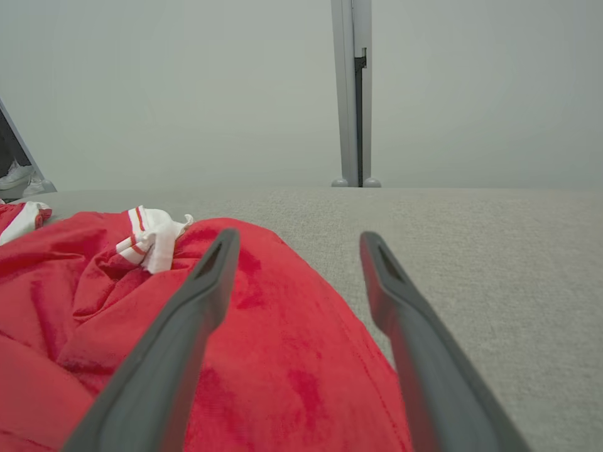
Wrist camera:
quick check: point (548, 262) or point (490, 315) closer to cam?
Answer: point (490, 315)
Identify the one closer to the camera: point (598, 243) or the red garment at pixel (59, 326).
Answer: red garment at pixel (59, 326)
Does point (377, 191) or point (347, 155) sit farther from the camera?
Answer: point (347, 155)
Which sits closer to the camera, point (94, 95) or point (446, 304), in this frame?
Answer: point (446, 304)
